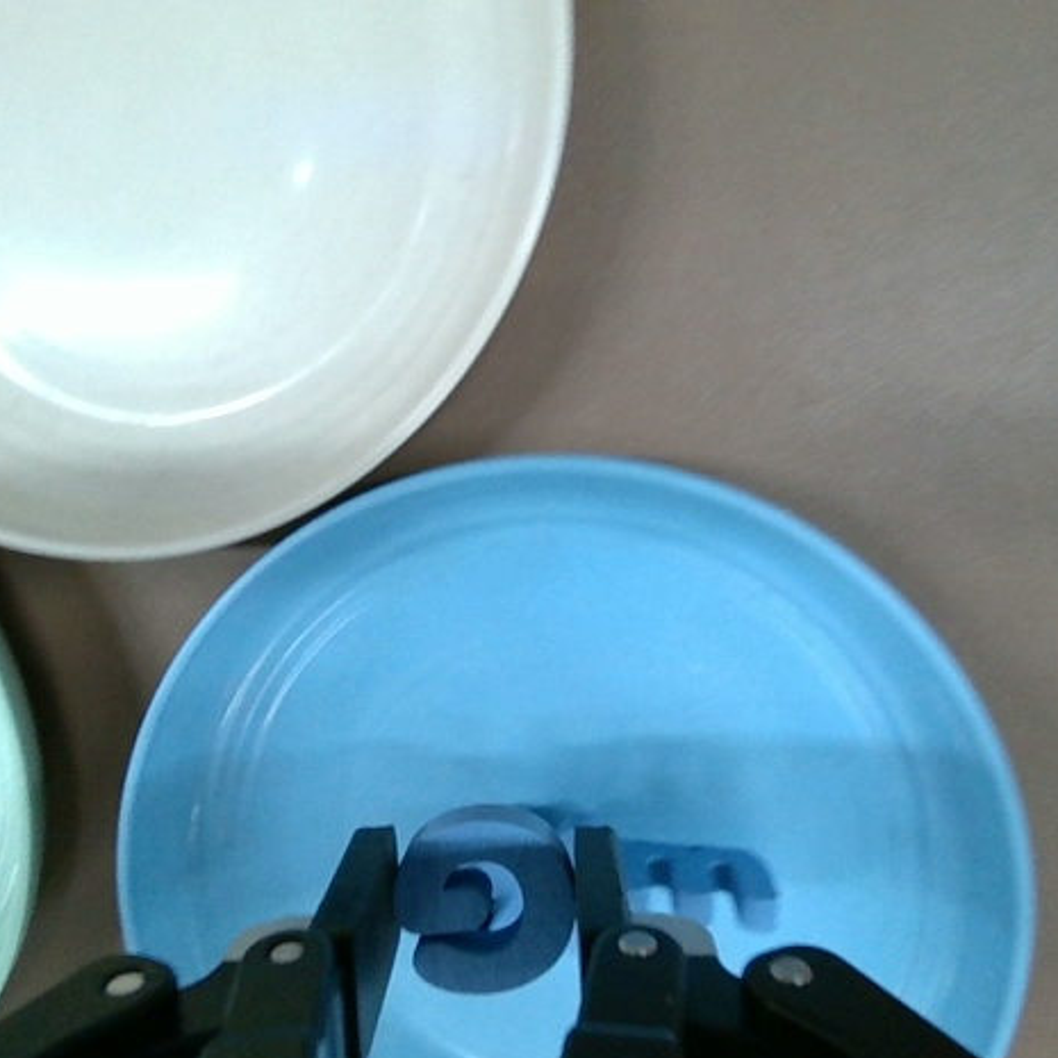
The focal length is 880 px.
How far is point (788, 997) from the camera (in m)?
0.10
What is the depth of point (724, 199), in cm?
19.5
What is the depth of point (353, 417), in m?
0.20
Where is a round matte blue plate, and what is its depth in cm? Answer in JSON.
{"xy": [615, 642], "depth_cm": 20.4}
